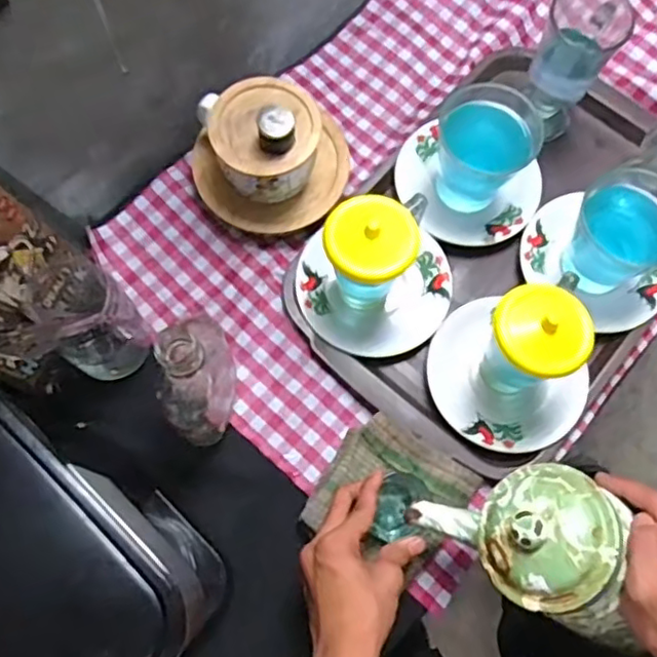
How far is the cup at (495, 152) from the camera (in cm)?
62.8
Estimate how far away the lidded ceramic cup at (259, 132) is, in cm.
58.3
